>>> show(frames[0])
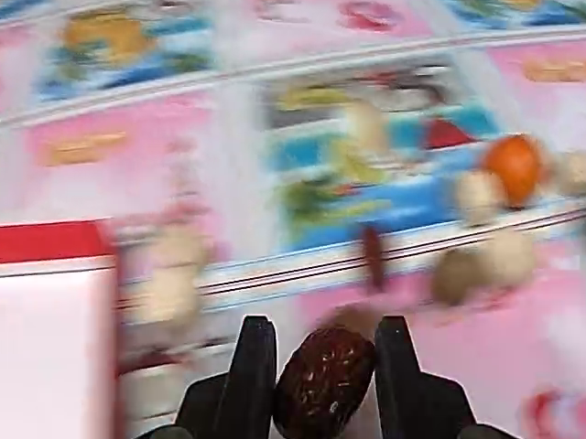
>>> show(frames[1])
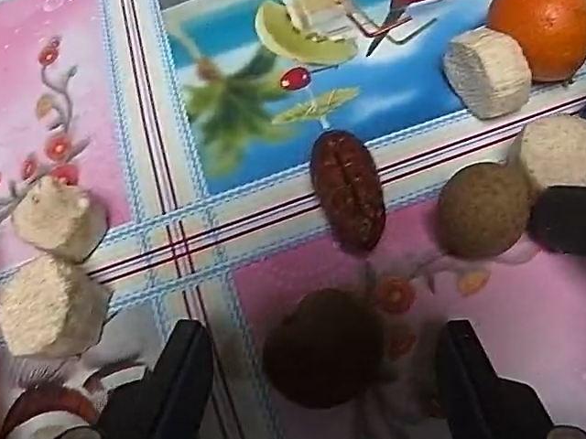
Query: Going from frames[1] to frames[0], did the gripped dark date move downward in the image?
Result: yes
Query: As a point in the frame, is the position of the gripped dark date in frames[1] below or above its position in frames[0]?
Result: above
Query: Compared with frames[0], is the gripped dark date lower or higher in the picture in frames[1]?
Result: higher
